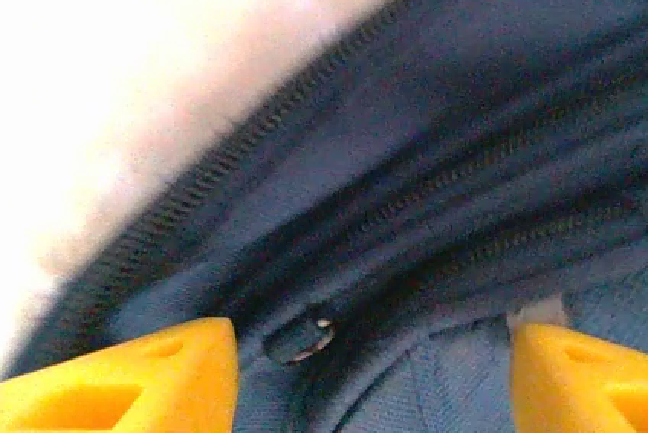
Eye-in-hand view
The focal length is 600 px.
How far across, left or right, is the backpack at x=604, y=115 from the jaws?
Right: 4.6 centimetres
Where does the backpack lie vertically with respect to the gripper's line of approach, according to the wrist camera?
Up: 2.2 centimetres
